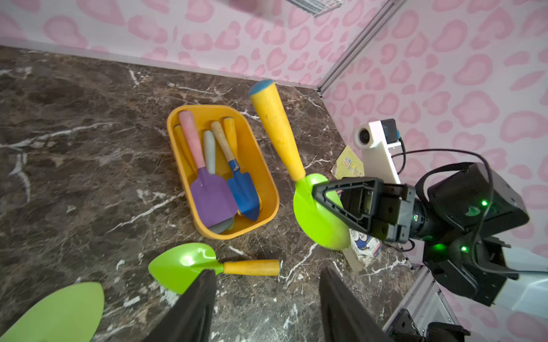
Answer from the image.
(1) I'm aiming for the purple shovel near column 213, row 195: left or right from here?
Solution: left
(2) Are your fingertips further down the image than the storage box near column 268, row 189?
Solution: yes
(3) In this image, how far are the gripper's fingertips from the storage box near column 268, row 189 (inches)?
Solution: around 11.8 inches
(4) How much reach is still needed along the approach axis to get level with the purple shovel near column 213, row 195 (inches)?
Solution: around 9.2 inches
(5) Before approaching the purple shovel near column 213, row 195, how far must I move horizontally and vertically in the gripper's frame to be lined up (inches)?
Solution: 3.9 inches to the left and 4.3 inches down
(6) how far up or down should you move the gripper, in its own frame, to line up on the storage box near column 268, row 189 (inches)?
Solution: 4.9 inches down
